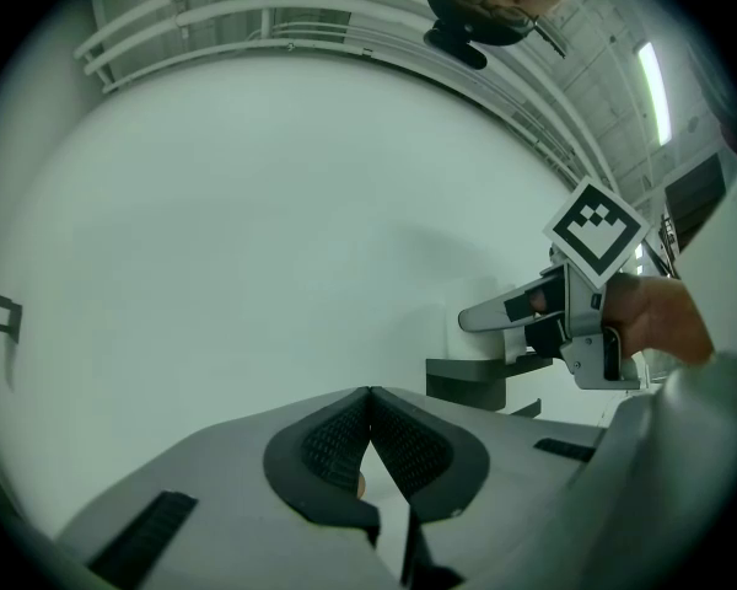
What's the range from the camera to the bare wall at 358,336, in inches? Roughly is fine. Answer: The depth is 9 in.
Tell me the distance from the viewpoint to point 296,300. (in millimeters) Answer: I'd say 213 mm.
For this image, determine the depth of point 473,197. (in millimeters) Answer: About 357 mm.
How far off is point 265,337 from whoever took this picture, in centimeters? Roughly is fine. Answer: Looks like 19 cm.
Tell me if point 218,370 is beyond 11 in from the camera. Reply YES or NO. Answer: NO.
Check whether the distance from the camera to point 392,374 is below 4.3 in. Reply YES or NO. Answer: NO.
